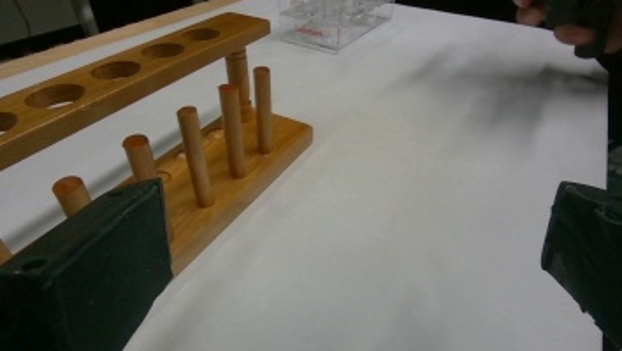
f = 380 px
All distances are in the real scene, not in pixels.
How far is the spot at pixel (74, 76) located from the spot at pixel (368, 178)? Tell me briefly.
Close to 175 millimetres.

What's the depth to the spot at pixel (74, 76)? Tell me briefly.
Around 178 millimetres.

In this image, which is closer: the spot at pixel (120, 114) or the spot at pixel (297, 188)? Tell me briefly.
The spot at pixel (297, 188), by the look of it.

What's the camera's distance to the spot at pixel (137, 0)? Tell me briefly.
2254 millimetres from the camera.

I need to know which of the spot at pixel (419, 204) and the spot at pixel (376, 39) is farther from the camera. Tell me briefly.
Looks like the spot at pixel (376, 39).

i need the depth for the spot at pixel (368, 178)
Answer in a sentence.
That's 259 millimetres.

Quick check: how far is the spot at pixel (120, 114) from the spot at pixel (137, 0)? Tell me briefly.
Around 2327 millimetres, point to point.

